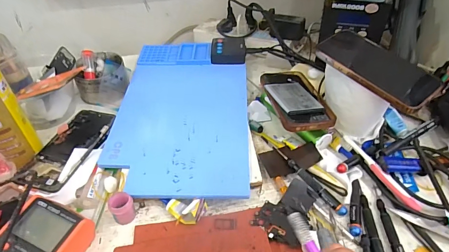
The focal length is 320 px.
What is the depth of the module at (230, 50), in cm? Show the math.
Endpoints: (210, 50), (246, 50)
Real size ≈ 7.3 cm
Apparent size = 246 - 210 = 36 px
Distance = focal length · real size / apparent size = 320 · 7.3 / 36 = 64.9 cm
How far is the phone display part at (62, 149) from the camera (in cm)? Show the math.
Endpoints: (108, 113), (34, 188)
Real size ≈ 16.4 cm
Apparent size = √((108 - 34)² + (188 - 113)²) = 105 px
Distance = focal length · real size / apparent size = 320 · 16.4 / 105 = 50.0 cm
